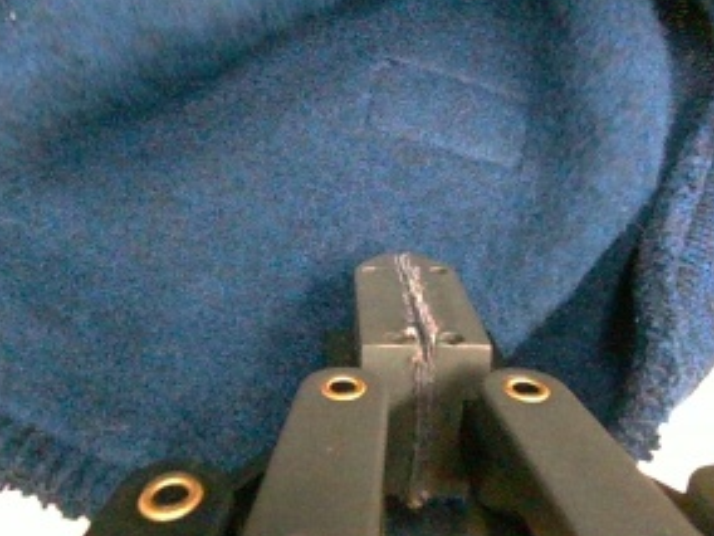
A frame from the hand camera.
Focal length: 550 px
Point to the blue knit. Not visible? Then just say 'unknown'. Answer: (x=199, y=192)
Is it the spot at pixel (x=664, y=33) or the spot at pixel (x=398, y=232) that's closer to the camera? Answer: The spot at pixel (x=398, y=232).
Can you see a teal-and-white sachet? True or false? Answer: False.
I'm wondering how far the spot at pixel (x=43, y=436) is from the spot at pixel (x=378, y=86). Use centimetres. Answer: 8.6 cm.
